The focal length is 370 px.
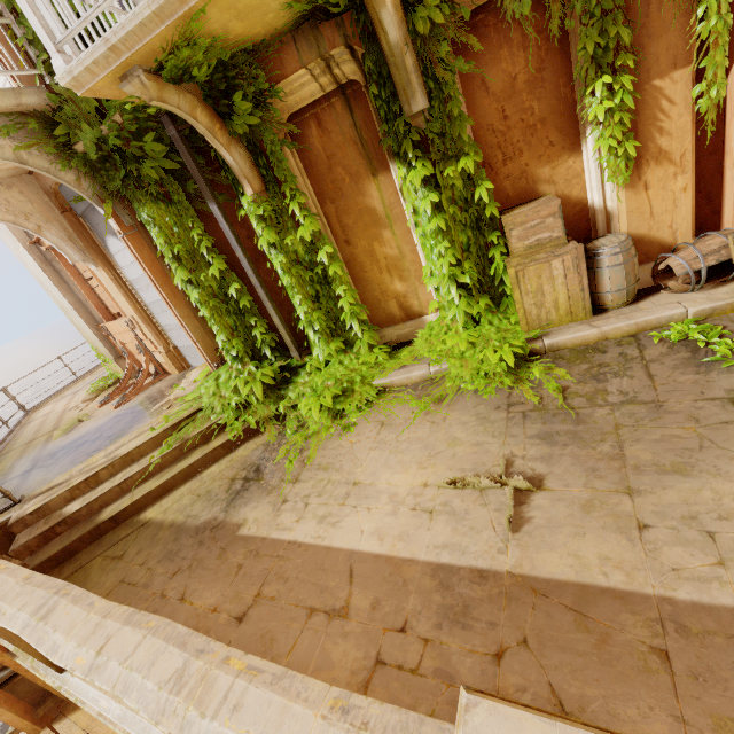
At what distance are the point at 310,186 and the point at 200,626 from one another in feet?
17.7

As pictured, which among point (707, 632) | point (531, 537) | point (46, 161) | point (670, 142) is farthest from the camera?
point (46, 161)

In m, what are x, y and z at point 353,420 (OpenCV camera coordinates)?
(-0.18, 0.74, 5.09)

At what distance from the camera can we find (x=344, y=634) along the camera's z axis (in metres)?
2.73

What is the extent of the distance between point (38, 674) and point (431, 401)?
6.54m

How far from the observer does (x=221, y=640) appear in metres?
3.08

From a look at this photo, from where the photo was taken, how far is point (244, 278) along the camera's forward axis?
6.35 m

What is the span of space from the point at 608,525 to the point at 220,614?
331 centimetres

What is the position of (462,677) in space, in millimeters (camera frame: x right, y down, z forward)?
(587, 1902, 2250)

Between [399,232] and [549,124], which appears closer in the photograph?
[549,124]

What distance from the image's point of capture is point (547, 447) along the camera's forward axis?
136 inches

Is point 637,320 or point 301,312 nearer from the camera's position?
point 637,320

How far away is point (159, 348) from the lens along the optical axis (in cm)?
849

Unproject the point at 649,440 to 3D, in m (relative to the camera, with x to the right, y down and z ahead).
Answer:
(2.38, 0.62, 3.10)

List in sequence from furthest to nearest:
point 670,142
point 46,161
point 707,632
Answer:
point 46,161, point 670,142, point 707,632

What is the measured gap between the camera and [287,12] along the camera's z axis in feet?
12.3

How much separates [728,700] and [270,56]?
6557 millimetres

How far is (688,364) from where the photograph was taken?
11.9 ft

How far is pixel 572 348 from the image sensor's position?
4.57 m

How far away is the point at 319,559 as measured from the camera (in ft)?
11.1

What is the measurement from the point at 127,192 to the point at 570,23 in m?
5.93

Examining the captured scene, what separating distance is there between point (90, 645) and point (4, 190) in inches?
321
